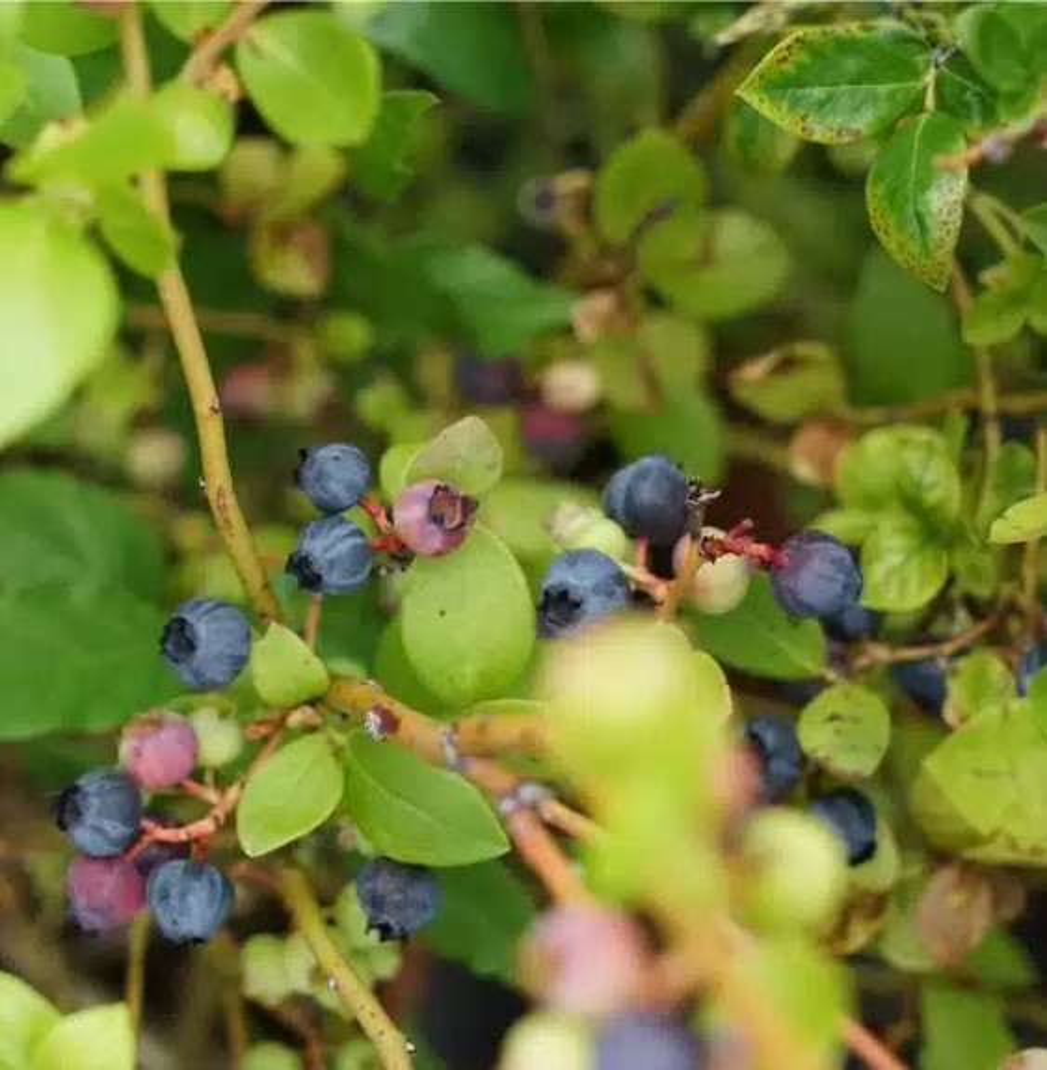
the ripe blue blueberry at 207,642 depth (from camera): 33.8 centimeters
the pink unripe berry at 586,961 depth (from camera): 23.5 centimeters
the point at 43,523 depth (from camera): 43.1 centimeters
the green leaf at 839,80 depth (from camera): 33.6 centimeters
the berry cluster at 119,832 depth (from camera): 33.1 centimeters
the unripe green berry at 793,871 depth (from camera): 23.8 centimeters
